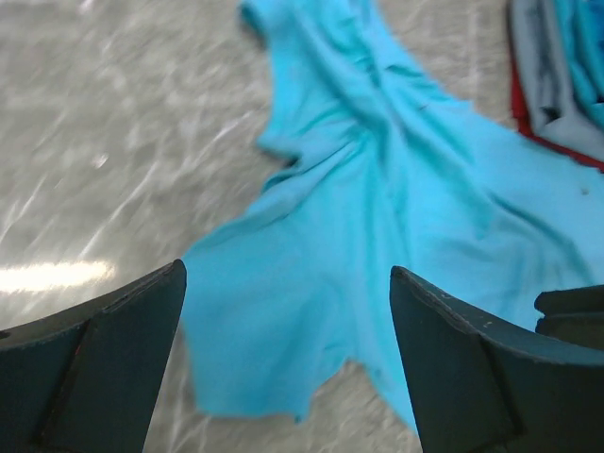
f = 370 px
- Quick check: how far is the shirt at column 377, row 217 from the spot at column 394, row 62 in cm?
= 16.4
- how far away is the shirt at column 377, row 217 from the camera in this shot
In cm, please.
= 33.5
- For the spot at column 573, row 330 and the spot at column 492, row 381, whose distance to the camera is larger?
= spot at column 573, row 330
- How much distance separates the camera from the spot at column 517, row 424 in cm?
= 6.3
